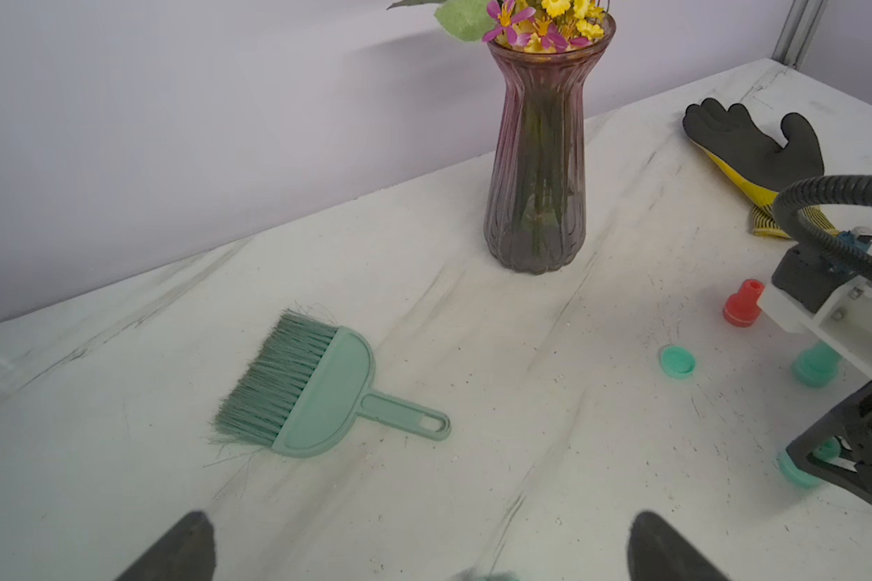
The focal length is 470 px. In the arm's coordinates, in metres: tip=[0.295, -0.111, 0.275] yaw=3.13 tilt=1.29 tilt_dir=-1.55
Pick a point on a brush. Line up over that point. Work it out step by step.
Brush: at (302, 384)
Spot straight below the gripper: below the picture
Offset right in the picture ≈ -0.136 m
Offset up in the picture ≈ 0.207 m
Picture right, in the arm's axes = (cos(yaw), sin(yaw)) = (cos(3.13), sin(3.13)) = (-1.000, 0.012)
Picture up, in the arm's axes = (-sin(yaw), cos(yaw)) = (-0.012, -1.000)
Move = offset right × picture right + offset up × picture up = -0.136 × (-1.000, 0.012) + 0.207 × (-0.012, -1.000) = (0.134, -0.209) m
Target = tip + move = (0.295, -0.111) + (0.134, -0.209) = (0.429, -0.320) m
Length of the move = √(0.134² + (-0.209)²) = 0.248 m
Lined up to begin with (within 0.02 m)? 0.248 ≥ 0.02, so no
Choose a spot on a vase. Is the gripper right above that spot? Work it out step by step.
Vase: at (539, 147)
Spot straight below the gripper: below the picture
Offset right in the picture ≈ 0.084 m
Offset up in the picture ≈ 0.326 m
Picture right, in the arm's axes = (cos(yaw), sin(yaw)) = (cos(3.13), sin(3.13)) = (-1.000, 0.012)
Picture up, in the arm's axes = (-sin(yaw), cos(yaw)) = (-0.012, -1.000)
Move = offset right × picture right + offset up × picture up = 0.084 × (-1.000, 0.012) + 0.326 × (-0.012, -1.000) = (-0.088, -0.325) m
Target = tip + move = (0.295, -0.111) + (-0.088, -0.325) = (0.207, -0.436) m
Length of the move = √((-0.088)² + (-0.325)²) = 0.337 m
Lined up (within 0.02 m)? 0.337 ≥ 0.02, so no
